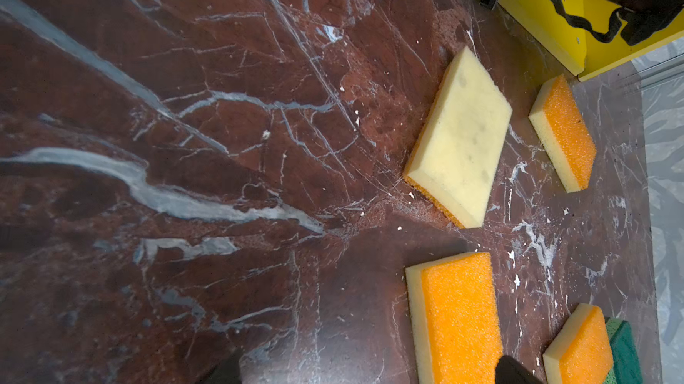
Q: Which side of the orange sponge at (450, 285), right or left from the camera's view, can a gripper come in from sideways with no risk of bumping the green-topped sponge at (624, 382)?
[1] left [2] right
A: [1]
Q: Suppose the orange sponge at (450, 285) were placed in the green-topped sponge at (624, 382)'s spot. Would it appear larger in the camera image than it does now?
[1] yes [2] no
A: [2]
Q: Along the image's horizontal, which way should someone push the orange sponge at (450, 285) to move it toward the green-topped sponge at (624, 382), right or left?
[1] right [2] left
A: [1]
